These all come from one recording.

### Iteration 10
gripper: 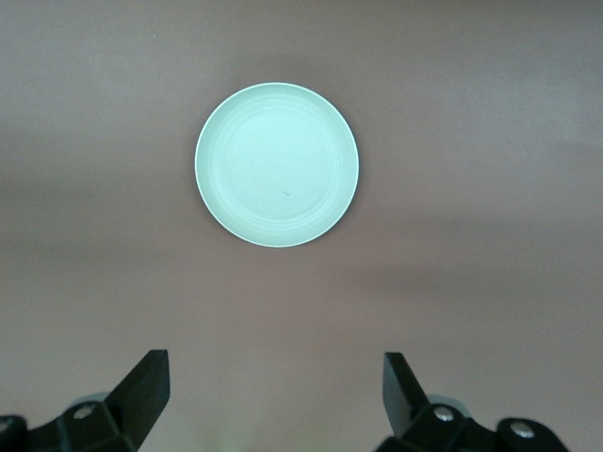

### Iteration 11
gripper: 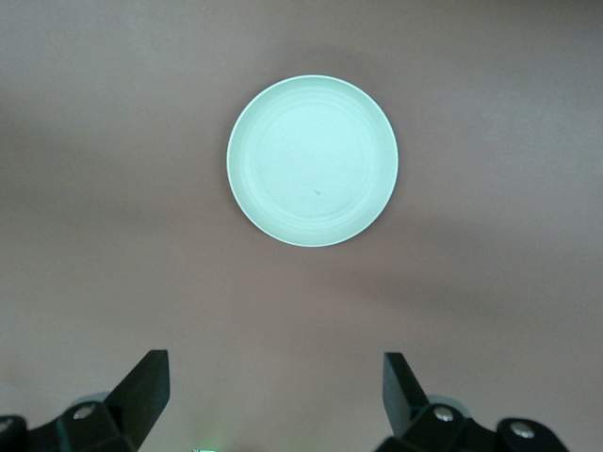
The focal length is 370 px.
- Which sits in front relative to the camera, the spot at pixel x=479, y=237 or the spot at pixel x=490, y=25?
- The spot at pixel x=490, y=25.
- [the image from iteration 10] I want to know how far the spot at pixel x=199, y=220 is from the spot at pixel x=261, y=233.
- Approximately 0.096 m.
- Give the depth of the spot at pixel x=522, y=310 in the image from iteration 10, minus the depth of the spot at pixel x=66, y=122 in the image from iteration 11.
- 0.077 m.
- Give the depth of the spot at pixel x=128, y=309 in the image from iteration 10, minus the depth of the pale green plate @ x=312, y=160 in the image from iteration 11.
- 0.077 m.
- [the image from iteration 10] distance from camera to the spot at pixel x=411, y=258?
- Approximately 0.555 m.
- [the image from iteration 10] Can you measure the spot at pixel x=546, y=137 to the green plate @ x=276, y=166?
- Approximately 0.390 m.
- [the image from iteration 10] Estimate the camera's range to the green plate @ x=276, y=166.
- Approximately 0.522 m.
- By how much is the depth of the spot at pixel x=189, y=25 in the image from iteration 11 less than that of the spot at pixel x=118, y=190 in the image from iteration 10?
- 0.073 m.
